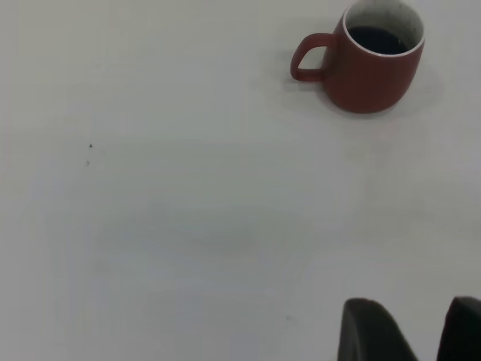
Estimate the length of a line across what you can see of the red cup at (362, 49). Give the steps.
True size ≈ 9.4 cm
Opposite edges: (334, 31), (412, 81)
Size in pixels = √((412 − 334)² + (81 − 31)²) = 93 px
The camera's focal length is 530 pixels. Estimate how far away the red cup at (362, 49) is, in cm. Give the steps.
Distance = focal length × true size ÷ size in pixels = 530 × 9.4 ÷ 93 = 53.6 cm
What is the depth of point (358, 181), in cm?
54.2
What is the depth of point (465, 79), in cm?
59.8
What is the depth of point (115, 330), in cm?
47.8
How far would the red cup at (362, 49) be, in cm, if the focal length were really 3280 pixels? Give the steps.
Distance = focal length × true size ÷ size in pixels = 3280 × 9.4 ÷ 93 = 331.5 cm
